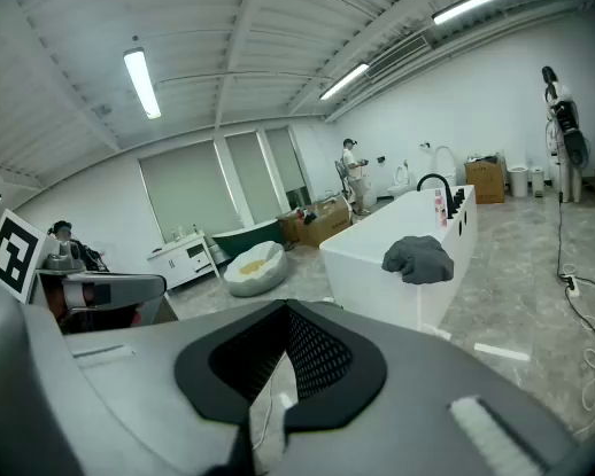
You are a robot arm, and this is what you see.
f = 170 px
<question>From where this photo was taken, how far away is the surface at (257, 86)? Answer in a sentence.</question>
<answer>From where the picture was taken, the surface at (257, 86) is about 7.1 feet away.</answer>
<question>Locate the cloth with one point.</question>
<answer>(419, 257)</answer>
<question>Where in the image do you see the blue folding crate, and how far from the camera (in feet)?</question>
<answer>I can't find the blue folding crate in this picture.</answer>
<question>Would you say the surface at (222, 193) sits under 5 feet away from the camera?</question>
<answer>No.</answer>
